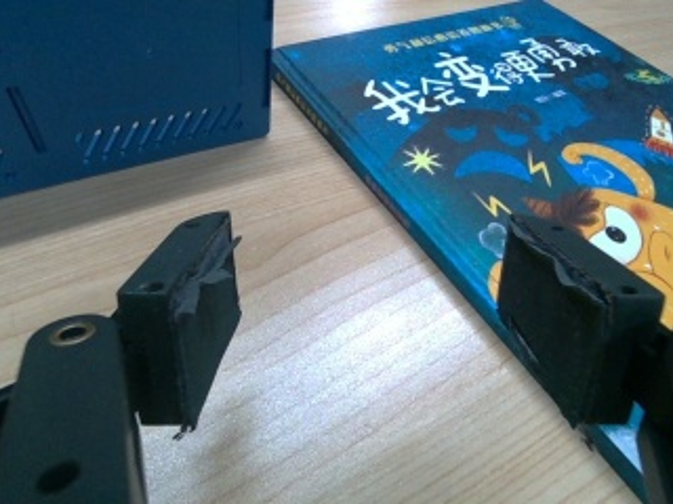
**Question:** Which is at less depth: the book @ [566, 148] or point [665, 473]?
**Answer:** point [665, 473]

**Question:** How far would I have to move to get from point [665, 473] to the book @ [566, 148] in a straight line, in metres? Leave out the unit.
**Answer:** 0.178

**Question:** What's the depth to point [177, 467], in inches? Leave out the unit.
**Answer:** 4.7

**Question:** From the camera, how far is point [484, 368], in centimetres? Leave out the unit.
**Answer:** 14.6

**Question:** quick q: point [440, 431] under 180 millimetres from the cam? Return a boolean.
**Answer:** true

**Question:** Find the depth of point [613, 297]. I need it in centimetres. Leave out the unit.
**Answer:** 7.2

